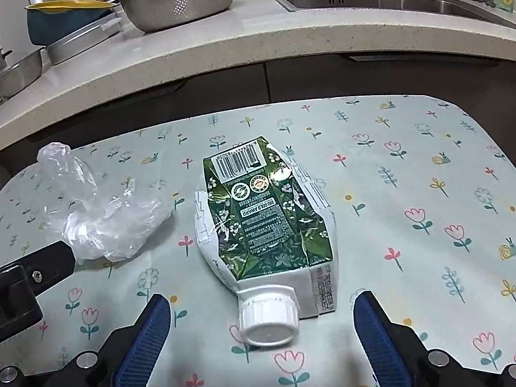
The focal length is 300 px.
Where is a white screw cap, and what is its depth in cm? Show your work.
Location: (268, 321)
Opposite edges: (239, 317), (298, 314)
Span in the image = sqrt((298 - 239)**2 + (317 - 314)**2) = 59 px
Physical span ~ 2.7 cm
Depth = focal length * physical span / span in the image = 300 * 2.7 / 59 = 13.7 cm
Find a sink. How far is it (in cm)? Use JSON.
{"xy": [396, 0], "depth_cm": 62.8}
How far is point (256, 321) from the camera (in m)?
0.13
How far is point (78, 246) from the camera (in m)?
0.19
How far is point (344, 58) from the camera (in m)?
0.36
